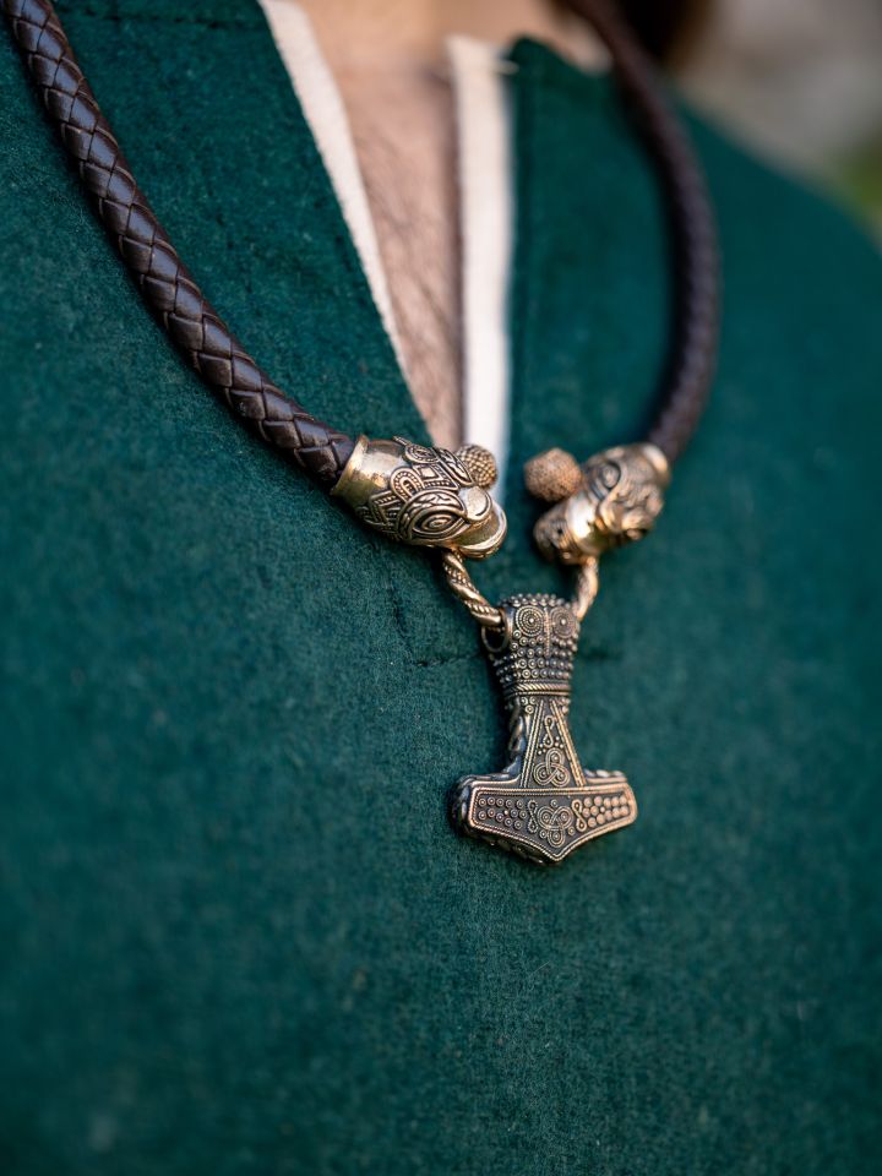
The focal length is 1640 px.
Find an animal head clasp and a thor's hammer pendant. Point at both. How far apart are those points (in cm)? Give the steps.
Animal head clasp: at (425, 495), depth ≈ 24.9 cm
Thor's hammer pendant: at (539, 746), depth ≈ 25.3 cm
Difference across the image ≈ 4.2 cm
Depth difference = 25.3 − 24.9 = 0.4 cm
Distance = √(difference across the image² + depth difference²) = √(4.2² + 0.4²) = 4.2 cm
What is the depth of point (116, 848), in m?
0.216
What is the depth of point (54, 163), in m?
0.250
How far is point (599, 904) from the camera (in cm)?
26.1
